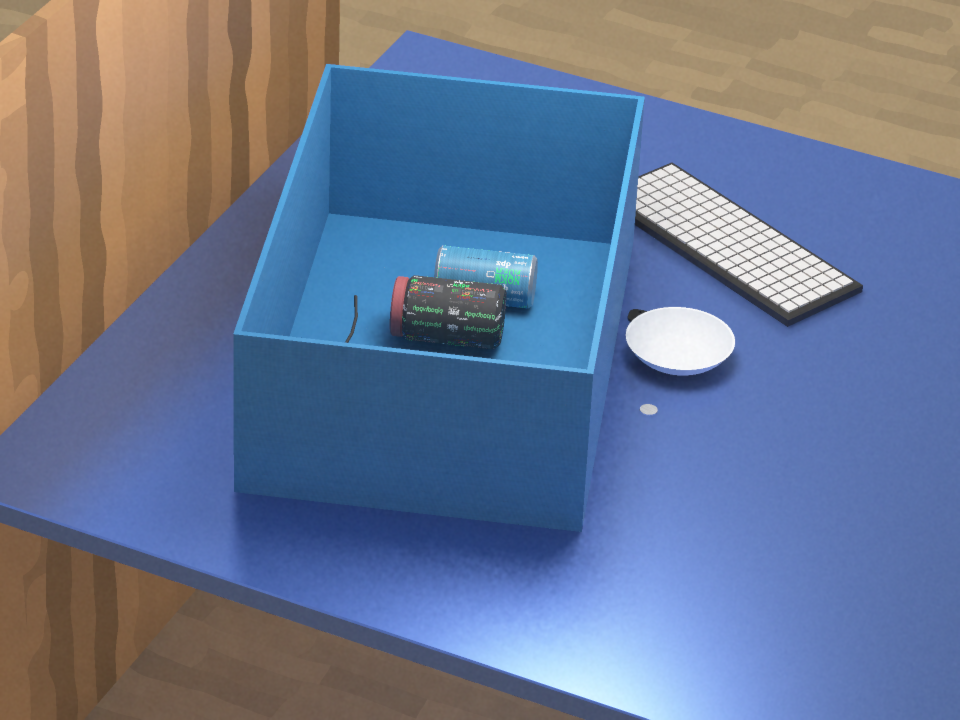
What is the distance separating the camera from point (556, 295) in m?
4.158

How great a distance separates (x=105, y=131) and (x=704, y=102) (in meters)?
2.060

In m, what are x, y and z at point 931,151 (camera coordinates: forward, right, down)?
(5.915, 0.800, -0.369)

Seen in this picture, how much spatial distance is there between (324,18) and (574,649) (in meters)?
1.382

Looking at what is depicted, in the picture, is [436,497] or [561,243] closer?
[436,497]

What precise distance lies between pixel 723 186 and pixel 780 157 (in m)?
0.112

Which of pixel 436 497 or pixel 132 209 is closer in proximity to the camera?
pixel 436 497

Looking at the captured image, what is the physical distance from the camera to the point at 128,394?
12.983 ft

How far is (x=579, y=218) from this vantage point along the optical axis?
167.05 inches

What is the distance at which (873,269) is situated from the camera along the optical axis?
424.0 cm

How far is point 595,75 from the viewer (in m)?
6.085

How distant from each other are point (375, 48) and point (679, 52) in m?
0.561

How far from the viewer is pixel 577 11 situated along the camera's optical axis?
20.588 feet

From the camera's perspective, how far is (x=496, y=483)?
12.316 ft

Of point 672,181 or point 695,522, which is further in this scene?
point 672,181

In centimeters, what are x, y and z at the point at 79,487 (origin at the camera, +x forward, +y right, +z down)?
(380.7, -45.7, 14.5)

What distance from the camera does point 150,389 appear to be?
156.19 inches
